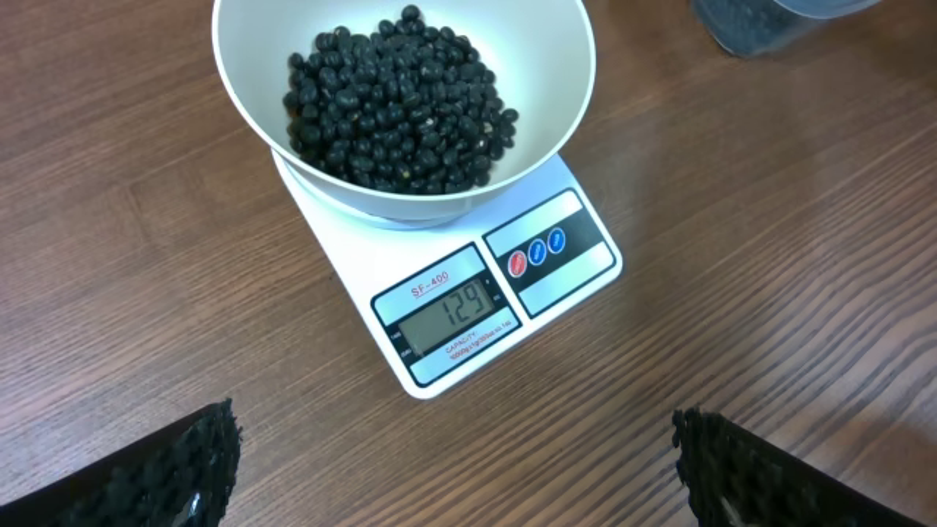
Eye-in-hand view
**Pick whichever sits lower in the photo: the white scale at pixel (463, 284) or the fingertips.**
In the photo, the fingertips appear lower than the white scale at pixel (463, 284).

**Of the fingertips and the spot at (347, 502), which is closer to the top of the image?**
The fingertips are nearer the top of the image than the spot at (347, 502).

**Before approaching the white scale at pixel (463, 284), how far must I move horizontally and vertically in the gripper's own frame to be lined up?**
The in-plane displacement from the gripper axis to the white scale at pixel (463, 284) amounts to 4 mm left and 55 mm down.

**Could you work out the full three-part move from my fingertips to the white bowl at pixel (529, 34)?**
Travel 32 mm right, 72 mm up and 218 mm forward.

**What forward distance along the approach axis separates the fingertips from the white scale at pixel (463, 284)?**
Looks like 163 mm.

